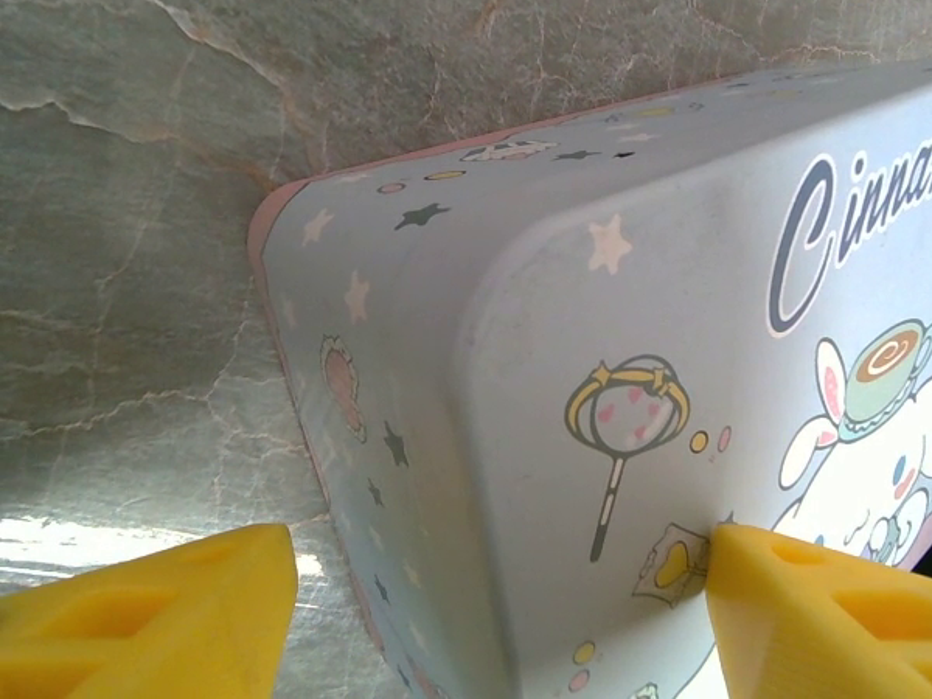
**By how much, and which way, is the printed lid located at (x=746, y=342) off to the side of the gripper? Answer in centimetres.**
3.3 centimetres to the right or so.

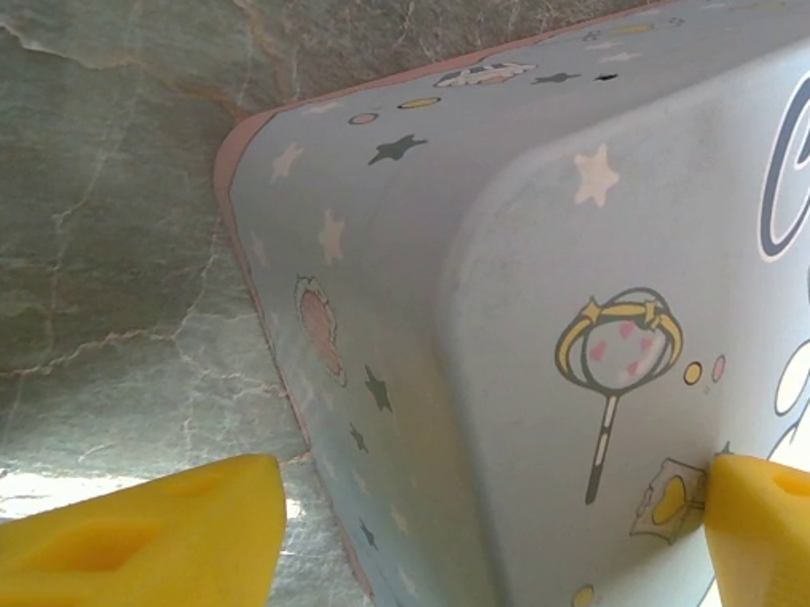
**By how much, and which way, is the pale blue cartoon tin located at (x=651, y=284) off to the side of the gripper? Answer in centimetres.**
1.8 centimetres to the right or so.

